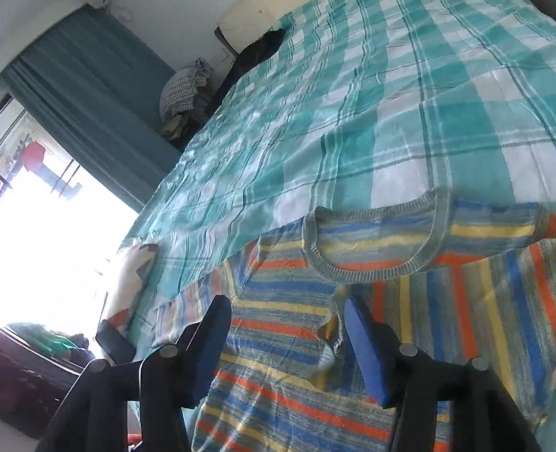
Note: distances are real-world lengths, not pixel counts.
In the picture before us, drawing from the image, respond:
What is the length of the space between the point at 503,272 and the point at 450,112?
0.746 ft

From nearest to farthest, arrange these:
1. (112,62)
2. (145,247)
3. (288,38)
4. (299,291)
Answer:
1. (299,291)
2. (145,247)
3. (288,38)
4. (112,62)

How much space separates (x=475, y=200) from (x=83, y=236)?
9.947 ft

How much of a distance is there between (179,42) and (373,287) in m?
2.530

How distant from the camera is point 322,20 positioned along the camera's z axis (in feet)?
3.061

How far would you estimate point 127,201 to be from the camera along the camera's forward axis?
6.170ft

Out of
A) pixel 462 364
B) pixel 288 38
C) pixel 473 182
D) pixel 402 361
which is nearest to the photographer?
pixel 402 361

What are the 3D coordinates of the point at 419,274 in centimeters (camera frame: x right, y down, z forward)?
(12.6, 4.3, 20.1)

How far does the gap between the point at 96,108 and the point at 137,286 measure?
1787 millimetres

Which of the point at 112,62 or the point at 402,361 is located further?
the point at 112,62

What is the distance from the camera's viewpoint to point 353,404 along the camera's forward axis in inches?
6.78

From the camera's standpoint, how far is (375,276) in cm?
23.3

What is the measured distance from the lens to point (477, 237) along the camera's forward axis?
0.175m

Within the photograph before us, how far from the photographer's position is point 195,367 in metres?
0.069

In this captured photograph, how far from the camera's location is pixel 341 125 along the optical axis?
1.290 feet

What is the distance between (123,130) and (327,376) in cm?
216.8

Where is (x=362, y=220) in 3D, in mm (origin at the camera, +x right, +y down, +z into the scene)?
(97, -7, 283)

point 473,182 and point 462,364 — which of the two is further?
point 473,182

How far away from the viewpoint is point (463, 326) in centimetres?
15.0

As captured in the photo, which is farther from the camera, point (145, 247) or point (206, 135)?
point (206, 135)

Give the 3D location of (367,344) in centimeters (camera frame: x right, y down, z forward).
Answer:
(3.1, 4.1, 7.8)

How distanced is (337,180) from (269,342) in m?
0.232

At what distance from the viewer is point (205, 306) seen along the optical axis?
39.0 centimetres
